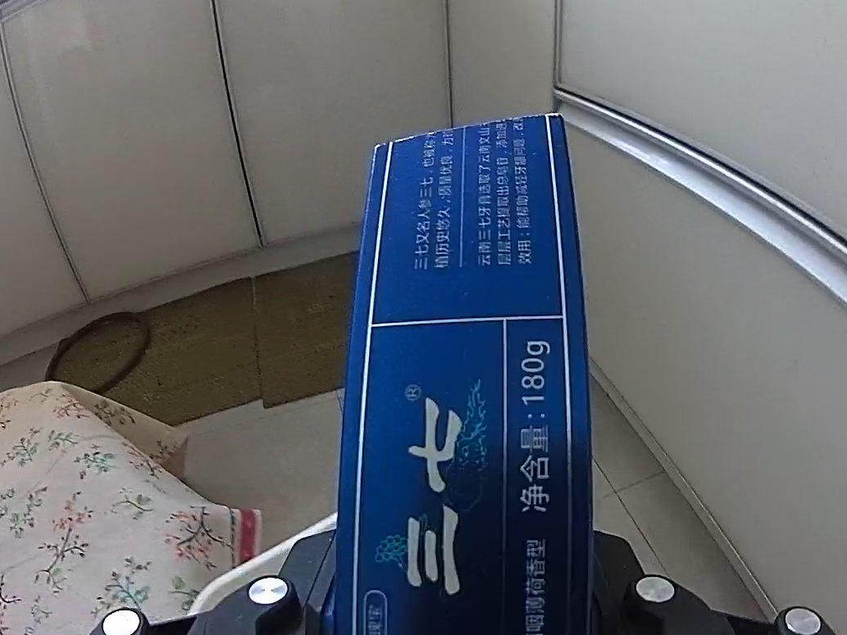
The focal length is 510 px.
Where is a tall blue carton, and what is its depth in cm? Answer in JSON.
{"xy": [464, 541], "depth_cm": 7.5}
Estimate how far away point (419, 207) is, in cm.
9.3
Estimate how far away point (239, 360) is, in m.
0.801
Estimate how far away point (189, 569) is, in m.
0.277
